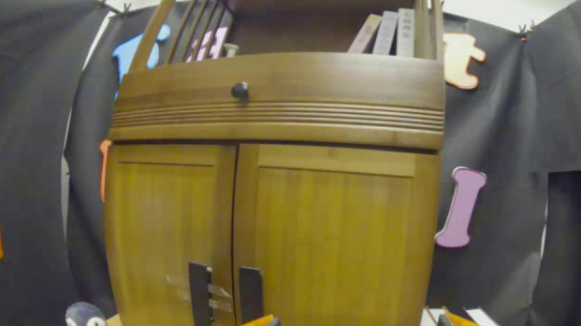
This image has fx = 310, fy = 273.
Q1. Does the gap between the lens and pixel (255, 236) exceed 60 cm? Reply YES or NO.
A1. NO

Q2. Length of the straight line joining pixel (349, 43) and pixel (351, 137)?
A2. 59.2 cm

Q3. Tell me whether pixel (349, 43) is closer to the camera than pixel (351, 137). Reply YES or NO.
A3. NO

Q4. Of pixel (391, 57) and pixel (463, 173), which has the smaller depth?
A4. Pixel (391, 57)

Q5. From this vantage point, how far off is pixel (346, 115)?
A5. 38.3 cm

Q6. What is the depth value of pixel (221, 42)?
A6. 88.0 cm

Q7. What's the distance between pixel (463, 173) and pixel (221, 42)?
A7. 92.7 cm

